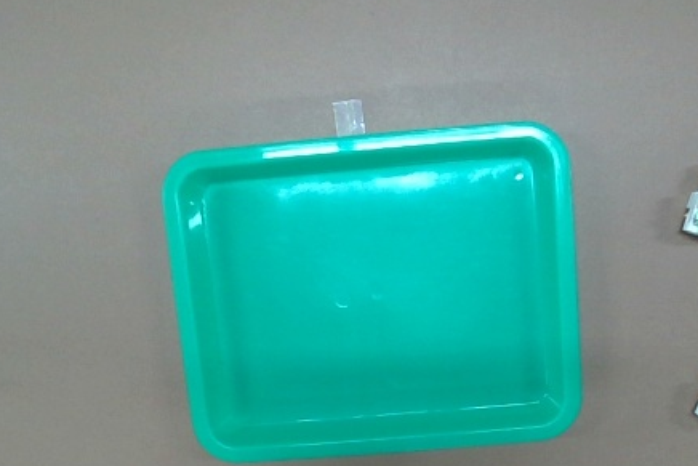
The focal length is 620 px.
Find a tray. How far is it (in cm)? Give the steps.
Position in the image: (375, 284)
Edge pixels: (178, 311), (575, 277)
Span in the image = sqrt((575 - 178)^2 + (311 - 277)^2) = 398 px
Actual span ≈ 33.1 cm
Depth = focal length * actual span / span in the image = 620 * 33.1 / 398 = 51.6 cm
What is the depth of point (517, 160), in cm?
52.7
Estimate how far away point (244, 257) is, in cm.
54.2
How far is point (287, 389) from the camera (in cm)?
55.7
